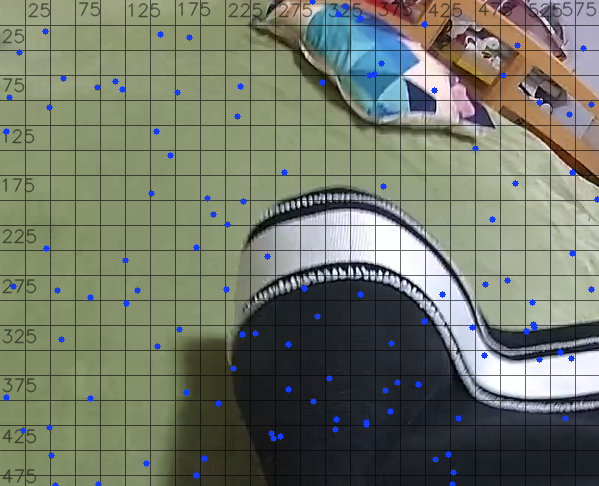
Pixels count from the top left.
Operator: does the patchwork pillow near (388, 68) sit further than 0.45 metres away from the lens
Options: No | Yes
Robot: Yes
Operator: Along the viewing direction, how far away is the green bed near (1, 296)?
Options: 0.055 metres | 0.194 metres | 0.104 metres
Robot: 0.194 metres
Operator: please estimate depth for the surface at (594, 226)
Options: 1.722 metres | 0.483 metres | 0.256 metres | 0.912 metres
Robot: 0.912 metres
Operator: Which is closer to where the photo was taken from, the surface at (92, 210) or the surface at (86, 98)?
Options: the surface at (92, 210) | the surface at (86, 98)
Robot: the surface at (92, 210)
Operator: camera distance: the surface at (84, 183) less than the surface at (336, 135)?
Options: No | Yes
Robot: Yes
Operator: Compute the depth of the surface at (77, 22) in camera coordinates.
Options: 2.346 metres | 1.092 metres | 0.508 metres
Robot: 0.508 metres
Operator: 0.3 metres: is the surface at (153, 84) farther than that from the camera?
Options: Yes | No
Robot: Yes
